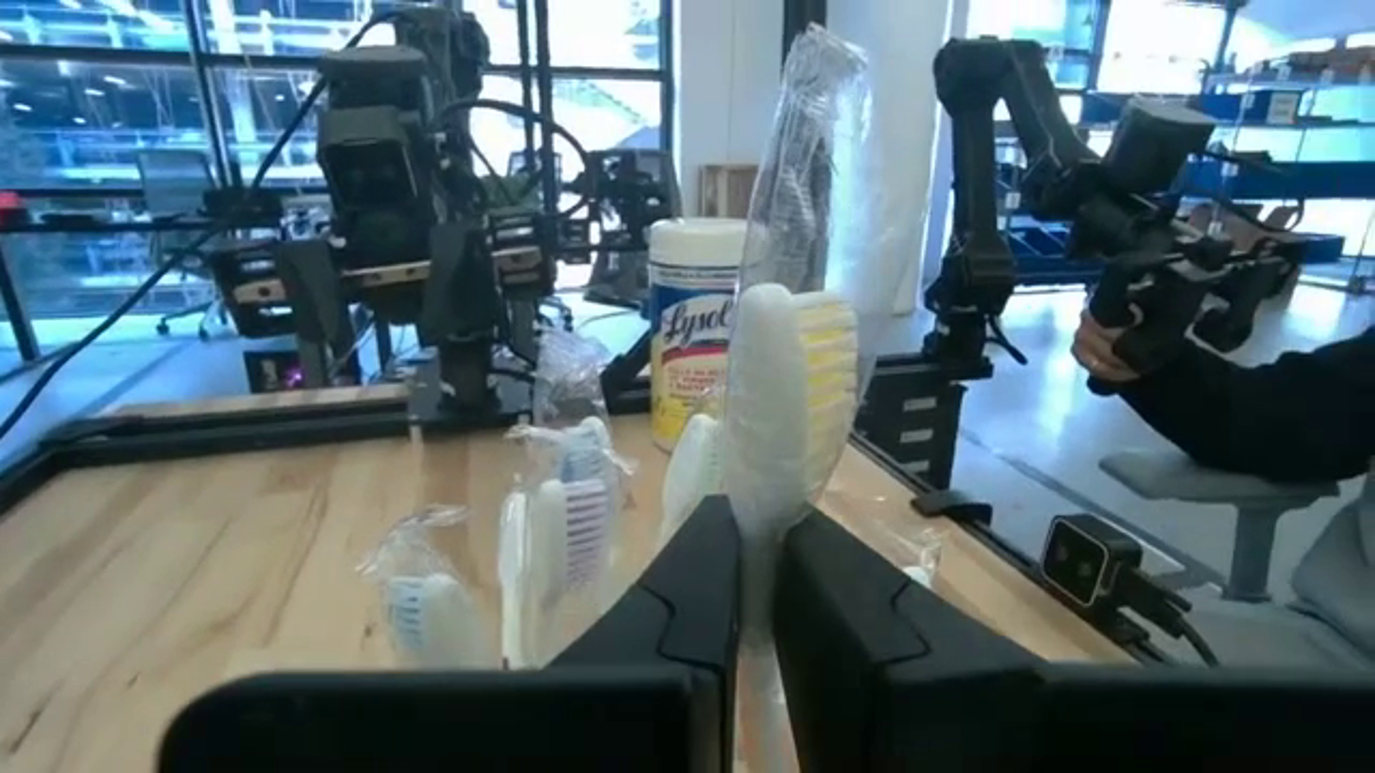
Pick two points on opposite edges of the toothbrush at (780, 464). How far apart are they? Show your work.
Actual size ≈ 1.5 cm
Edges: (721, 459), (833, 469)
Apparent size = √((833 - 721)² + (469 - 459)²) = 112 px
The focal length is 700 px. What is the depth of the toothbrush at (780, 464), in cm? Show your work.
Depth = focal length × actual size / apparent size = 700 × 1.5 / 112 = 9.4 cm
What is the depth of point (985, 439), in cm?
259.9
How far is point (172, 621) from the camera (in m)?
0.378
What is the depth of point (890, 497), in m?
0.512
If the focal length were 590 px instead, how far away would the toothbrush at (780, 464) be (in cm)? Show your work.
Depth = focal length × actual size / apparent size = 590 × 1.5 / 112 = 7.9 cm
